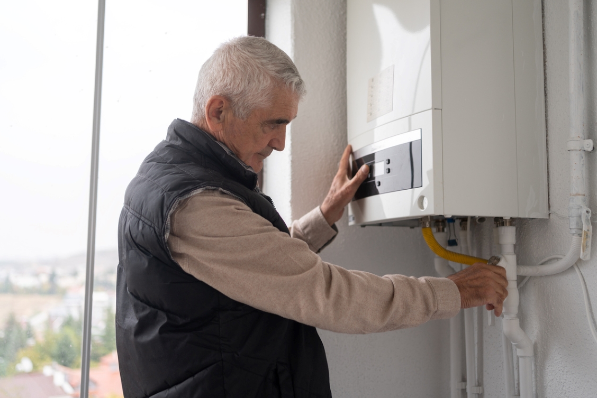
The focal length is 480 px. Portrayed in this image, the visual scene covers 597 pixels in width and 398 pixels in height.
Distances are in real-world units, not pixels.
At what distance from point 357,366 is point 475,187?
63 centimetres

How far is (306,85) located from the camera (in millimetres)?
1373

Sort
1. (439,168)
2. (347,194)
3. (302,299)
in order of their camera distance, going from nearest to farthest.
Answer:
(302,299)
(439,168)
(347,194)

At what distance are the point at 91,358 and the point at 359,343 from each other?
736mm

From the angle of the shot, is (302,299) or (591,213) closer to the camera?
(302,299)

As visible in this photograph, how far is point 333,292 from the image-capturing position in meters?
0.81

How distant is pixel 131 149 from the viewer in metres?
1.37

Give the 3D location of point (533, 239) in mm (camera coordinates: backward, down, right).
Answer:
(-1121, 94, 543)

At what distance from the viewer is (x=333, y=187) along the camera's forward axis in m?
1.29

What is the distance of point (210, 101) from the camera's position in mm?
914

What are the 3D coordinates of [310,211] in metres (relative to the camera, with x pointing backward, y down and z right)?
(-1.33, 0.03, 0.03)

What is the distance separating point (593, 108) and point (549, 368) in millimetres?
575

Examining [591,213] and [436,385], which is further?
[436,385]

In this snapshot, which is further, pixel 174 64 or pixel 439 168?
pixel 174 64

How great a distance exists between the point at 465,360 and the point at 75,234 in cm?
114

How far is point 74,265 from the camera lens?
4.22 feet

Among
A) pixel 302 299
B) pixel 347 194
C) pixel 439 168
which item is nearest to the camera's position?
pixel 302 299

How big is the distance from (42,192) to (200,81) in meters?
0.61

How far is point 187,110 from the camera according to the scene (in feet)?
4.72

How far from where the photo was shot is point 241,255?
0.79 m

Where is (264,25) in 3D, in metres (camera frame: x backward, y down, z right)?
(-1.53, -0.55, -0.11)

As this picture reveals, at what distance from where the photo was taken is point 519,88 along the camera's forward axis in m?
1.05

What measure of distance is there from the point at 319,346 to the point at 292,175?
53 centimetres
